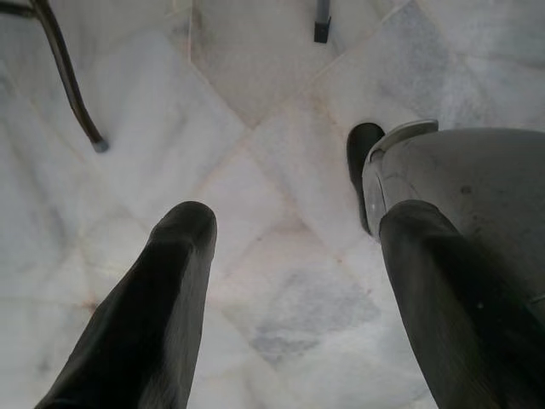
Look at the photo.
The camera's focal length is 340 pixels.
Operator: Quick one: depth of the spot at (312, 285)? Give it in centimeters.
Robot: It's roughly 61.4 cm from the lens.
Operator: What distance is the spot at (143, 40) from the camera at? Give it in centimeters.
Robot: Close to 58.1 cm.
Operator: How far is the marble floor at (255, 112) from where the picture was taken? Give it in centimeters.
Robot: About 57.5 cm from the camera.
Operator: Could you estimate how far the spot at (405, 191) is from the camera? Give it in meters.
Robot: 0.174 m from the camera.
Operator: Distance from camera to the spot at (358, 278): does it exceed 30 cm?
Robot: Yes.
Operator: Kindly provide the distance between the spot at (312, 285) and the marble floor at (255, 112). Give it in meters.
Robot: I'd say 0.319 m.
